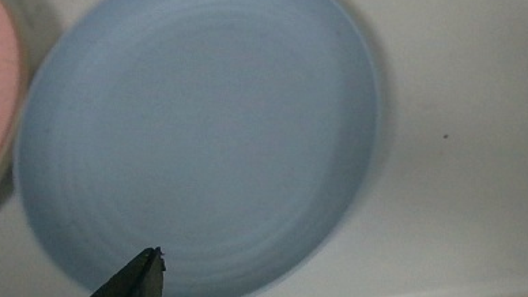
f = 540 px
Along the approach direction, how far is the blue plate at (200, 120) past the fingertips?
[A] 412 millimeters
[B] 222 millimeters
B
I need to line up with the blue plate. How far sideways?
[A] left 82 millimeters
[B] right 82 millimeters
A
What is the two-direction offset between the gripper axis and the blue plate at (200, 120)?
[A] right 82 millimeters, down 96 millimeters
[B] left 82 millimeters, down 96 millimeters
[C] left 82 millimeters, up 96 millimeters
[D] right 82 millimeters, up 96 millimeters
B
